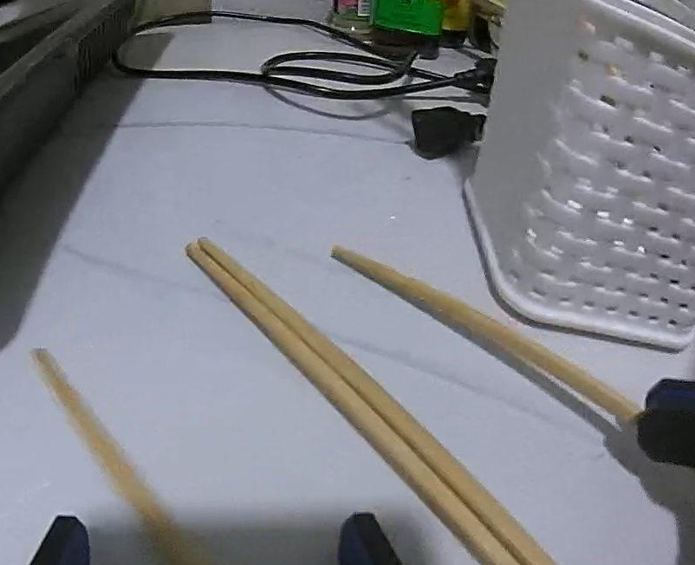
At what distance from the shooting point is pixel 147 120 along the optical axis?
0.294 metres

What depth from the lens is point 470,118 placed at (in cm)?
28.9

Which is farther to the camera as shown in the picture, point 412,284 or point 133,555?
point 412,284

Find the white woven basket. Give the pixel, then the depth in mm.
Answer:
(633, 189), 152 mm

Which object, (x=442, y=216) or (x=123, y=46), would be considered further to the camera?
(x=123, y=46)

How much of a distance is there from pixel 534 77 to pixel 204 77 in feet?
0.831

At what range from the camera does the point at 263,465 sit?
0.444ft

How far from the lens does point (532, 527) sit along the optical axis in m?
0.132

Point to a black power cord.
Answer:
(304, 76)

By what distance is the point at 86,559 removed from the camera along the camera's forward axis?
98 mm

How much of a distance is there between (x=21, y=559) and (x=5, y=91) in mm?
142

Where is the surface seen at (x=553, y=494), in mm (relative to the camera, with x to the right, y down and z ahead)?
(64, 58, 141)

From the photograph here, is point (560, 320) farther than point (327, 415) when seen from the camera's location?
Yes

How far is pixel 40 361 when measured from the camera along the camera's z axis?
0.493 ft

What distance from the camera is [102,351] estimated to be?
15.8 cm

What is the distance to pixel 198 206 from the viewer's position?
22.4 cm

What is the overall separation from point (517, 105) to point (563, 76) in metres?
0.042

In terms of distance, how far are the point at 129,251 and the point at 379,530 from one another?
0.145m

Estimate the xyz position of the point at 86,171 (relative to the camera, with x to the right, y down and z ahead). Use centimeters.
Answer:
(-12.8, -6.2, 24.4)
